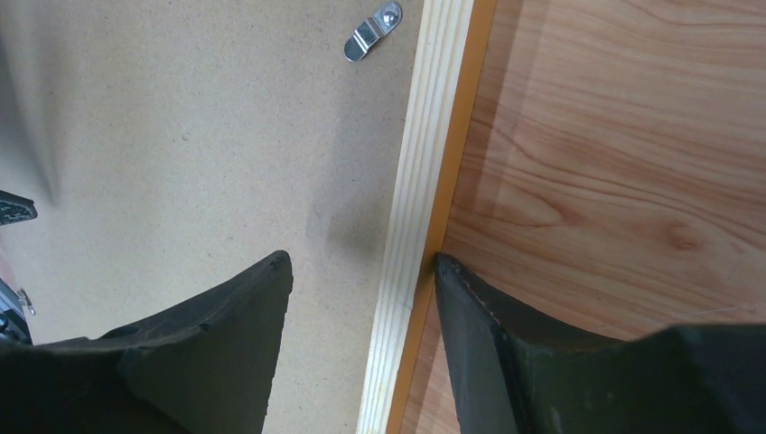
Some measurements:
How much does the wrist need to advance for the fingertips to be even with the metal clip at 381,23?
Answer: Along where the gripper points, the separation between its tips and the metal clip at 381,23 is 0.05 metres.
